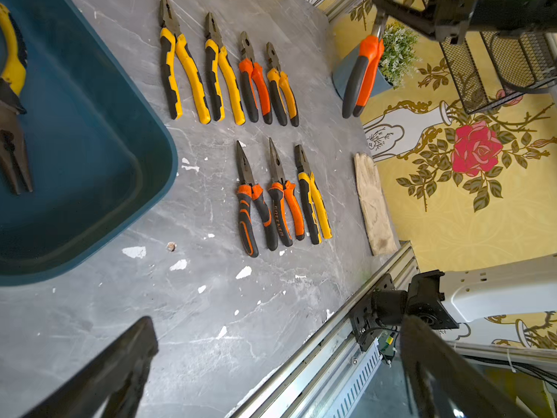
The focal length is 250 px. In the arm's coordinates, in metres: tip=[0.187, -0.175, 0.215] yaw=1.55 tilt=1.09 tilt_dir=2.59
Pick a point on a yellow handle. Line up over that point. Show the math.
Yellow handle: pixel (181, 46)
Where the gripper would land: (122, 314)
Gap right in the picture ≈ 0.004 m
Gap up in the picture ≈ 0.311 m
Picture right, in the arm's axes = (cos(yaw), sin(yaw)) = (cos(1.55), sin(1.55)) = (0.021, 1.000)
Picture up, in the arm's axes = (-sin(yaw), cos(yaw)) = (-1.000, 0.021)
Move = gap right × picture right + gap up × picture up = 0.004 × (0.021, 1.000) + 0.311 × (-1.000, 0.021) = (-0.311, 0.011) m
Goal = tip + move = (0.187, -0.175) + (-0.311, 0.011) = (-0.124, -0.164) m
Distance to move = √((-0.311)² + 0.011²) = 0.311 m
Lined up to begin with (within 0.02 m)? 0.311 ≥ 0.02, so no
